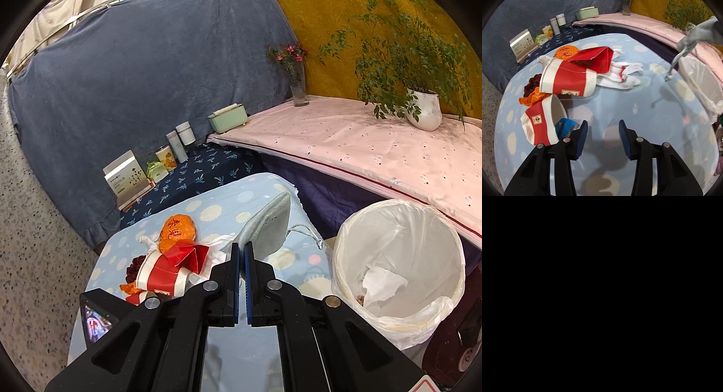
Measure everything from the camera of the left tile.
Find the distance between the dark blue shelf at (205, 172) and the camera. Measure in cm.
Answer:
79.3
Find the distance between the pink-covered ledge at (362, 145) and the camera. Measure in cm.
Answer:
42.6
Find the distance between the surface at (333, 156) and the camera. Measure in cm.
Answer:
40.8
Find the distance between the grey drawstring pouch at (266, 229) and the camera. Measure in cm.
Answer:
14.2
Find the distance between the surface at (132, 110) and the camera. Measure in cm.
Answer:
78.5
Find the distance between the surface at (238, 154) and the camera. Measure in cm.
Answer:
83.5
